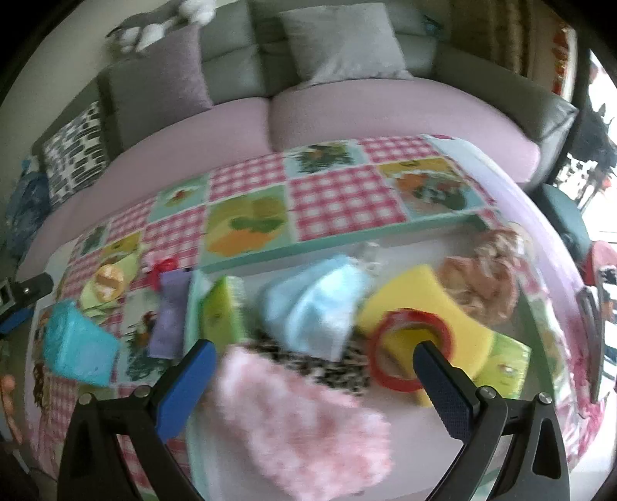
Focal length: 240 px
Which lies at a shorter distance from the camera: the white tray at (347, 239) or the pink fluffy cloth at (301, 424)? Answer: The pink fluffy cloth, it seems.
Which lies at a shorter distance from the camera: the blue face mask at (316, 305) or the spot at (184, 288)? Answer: The blue face mask at (316, 305), it seems.
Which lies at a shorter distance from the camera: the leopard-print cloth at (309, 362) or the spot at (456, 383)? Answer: The spot at (456, 383), it seems.
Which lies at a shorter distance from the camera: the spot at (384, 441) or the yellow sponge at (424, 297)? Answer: The spot at (384, 441), it seems.
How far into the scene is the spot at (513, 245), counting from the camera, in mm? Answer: 149 millimeters, roughly.
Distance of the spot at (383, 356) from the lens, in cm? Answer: I'd say 17.1 centimeters.
